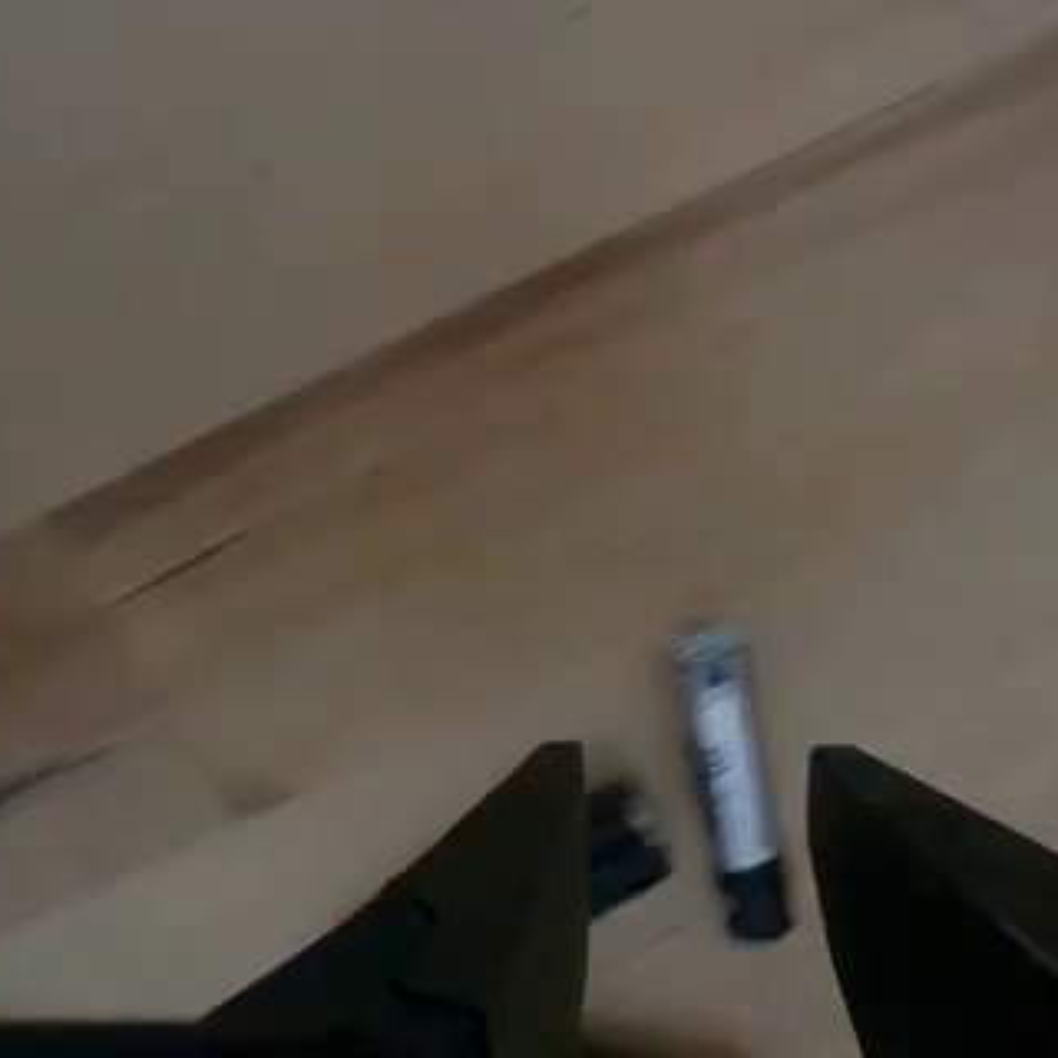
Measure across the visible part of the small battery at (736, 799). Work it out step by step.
Real span ≈ 4.5 cm
Edges: (707, 625), (760, 941)
Span in the image = √((760 − 707)² + (941 − 625)²) = 320 px
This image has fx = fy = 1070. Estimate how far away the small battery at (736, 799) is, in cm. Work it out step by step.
Depth = focal length × real span ÷ span in the image = 1070 × 4.5 ÷ 320 = 15.0 cm
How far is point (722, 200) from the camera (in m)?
0.124
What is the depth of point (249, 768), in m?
0.140
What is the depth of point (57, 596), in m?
0.132
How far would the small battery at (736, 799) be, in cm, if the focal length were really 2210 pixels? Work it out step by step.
Depth = focal length × real span ÷ span in the image = 2210 × 4.5 ÷ 320 = 31.1 cm
